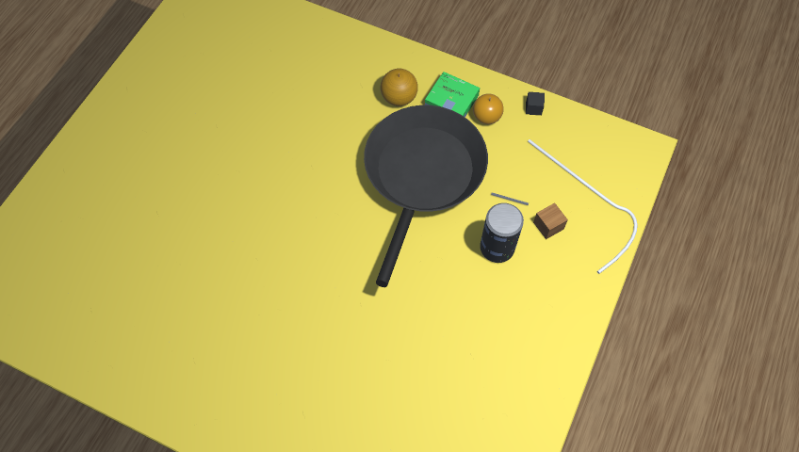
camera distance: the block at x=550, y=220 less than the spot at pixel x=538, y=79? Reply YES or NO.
YES.

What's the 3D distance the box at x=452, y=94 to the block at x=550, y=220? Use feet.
1.1

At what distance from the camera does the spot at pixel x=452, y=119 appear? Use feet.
5.1

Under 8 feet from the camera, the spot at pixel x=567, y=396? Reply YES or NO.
YES.

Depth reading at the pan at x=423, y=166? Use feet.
5.1

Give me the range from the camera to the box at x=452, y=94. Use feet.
5.2

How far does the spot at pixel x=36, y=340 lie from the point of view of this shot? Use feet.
4.6

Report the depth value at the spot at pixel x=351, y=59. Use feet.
5.5

